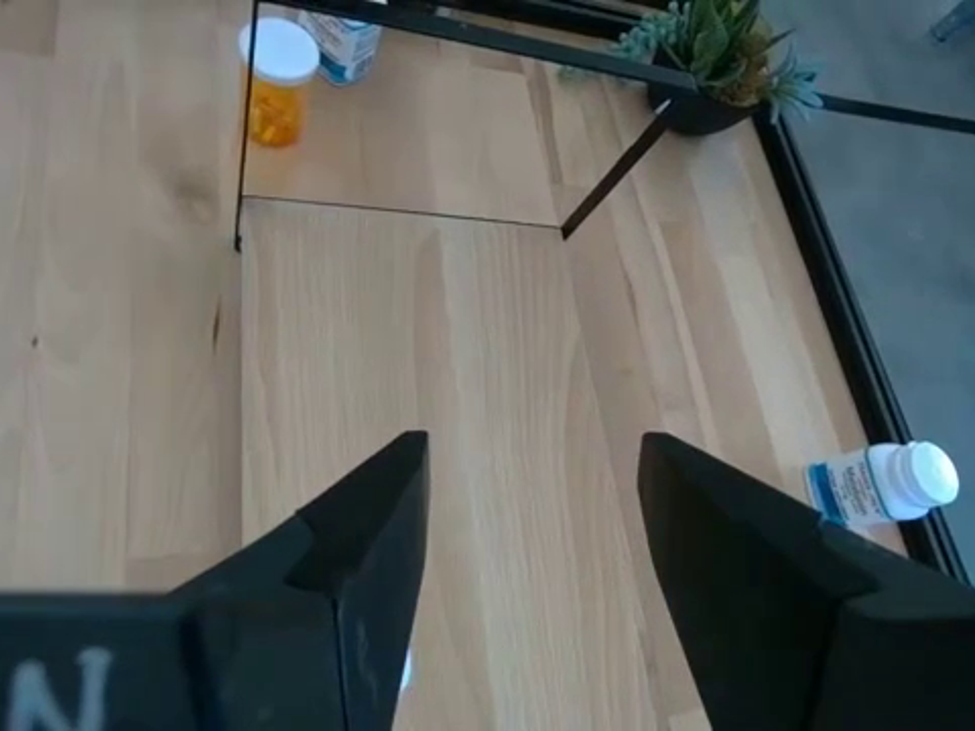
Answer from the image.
Question: The white bottle cap located at column 931, row 470 would fall on which page of a book spread, left or right, if the image is printed as-is? Return JSON.
Answer: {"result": "right"}

Question: If each half of the frame held a separate inventory, which half's inventory, right or left, would be missing the white bottle cap located at column 931, row 470? Return JSON.
Answer: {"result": "left"}

